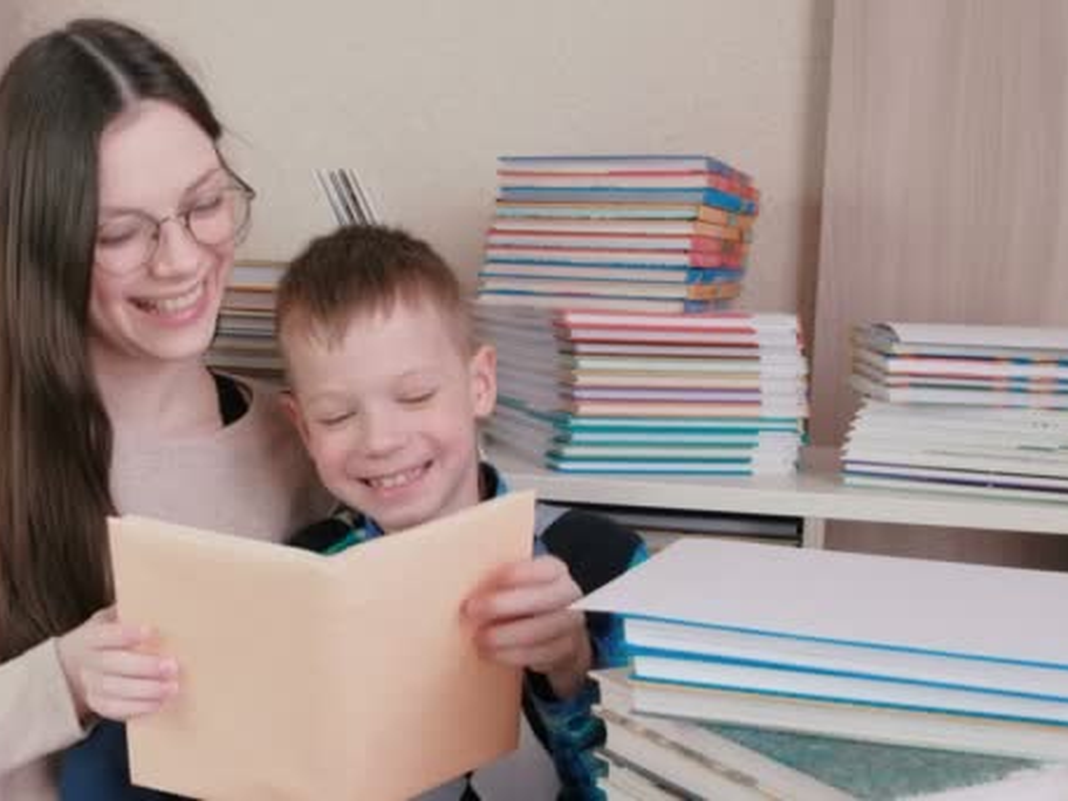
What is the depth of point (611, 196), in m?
1.750
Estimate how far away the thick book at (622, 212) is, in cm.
174.8
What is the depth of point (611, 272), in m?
1.753
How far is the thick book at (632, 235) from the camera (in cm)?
175.3
